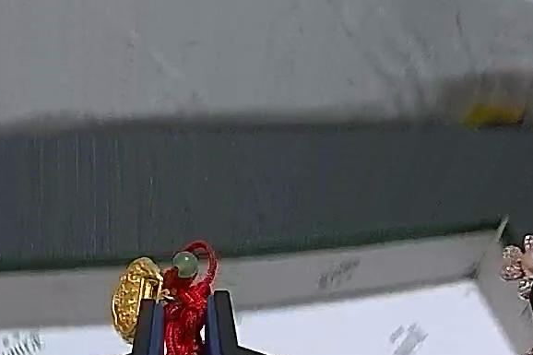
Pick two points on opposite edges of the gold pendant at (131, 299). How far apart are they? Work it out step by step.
True span ≈ 2.0 cm
Endpoints: (113, 329), (155, 262)
Span in pixels = sqrt((155 - 113)^2 + (329 - 262)^2) = 79 px
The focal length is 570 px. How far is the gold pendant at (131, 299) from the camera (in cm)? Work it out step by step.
Depth = focal length * true span / span in pixels = 570 * 2.0 / 79 = 14.4 cm
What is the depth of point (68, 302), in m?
0.200
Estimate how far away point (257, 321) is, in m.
0.215
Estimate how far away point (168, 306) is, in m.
0.125
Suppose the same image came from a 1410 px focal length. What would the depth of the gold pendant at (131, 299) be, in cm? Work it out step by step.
Depth = focal length * true span / span in pixels = 1410 * 2.0 / 79 = 35.7 cm
